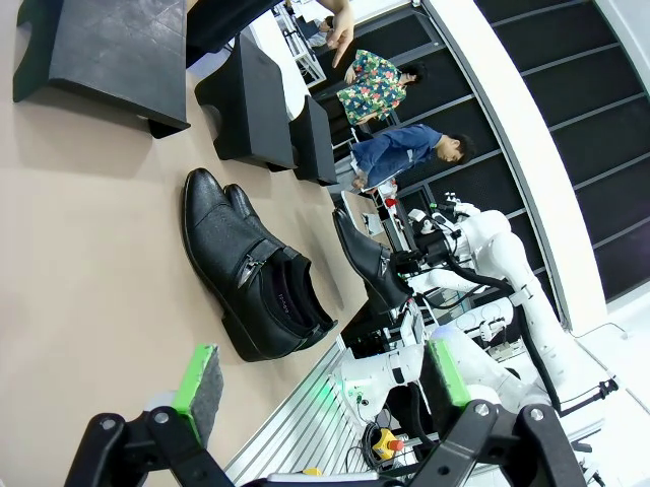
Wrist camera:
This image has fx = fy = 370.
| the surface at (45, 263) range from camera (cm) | 24.7 |
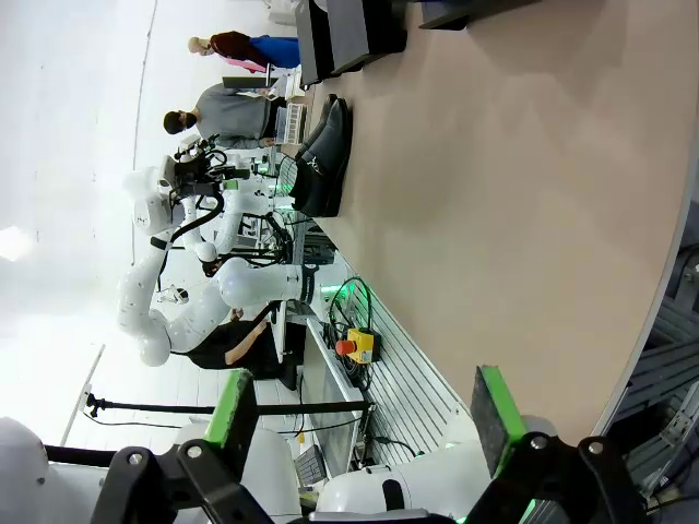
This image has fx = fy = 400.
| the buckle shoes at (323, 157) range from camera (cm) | 83.1 |
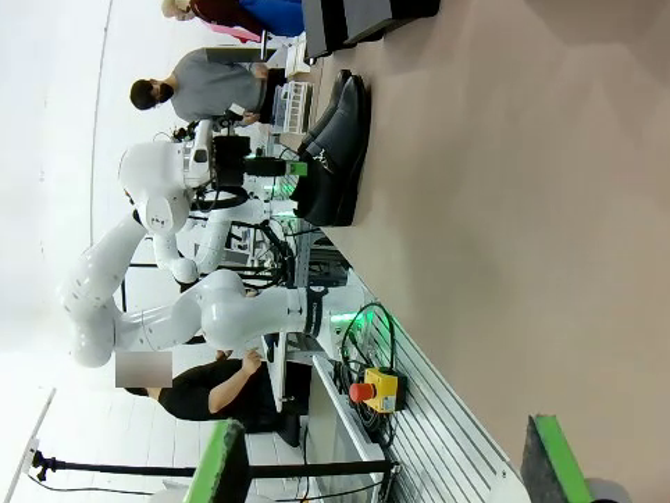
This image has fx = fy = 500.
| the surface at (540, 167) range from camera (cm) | 38.2 |
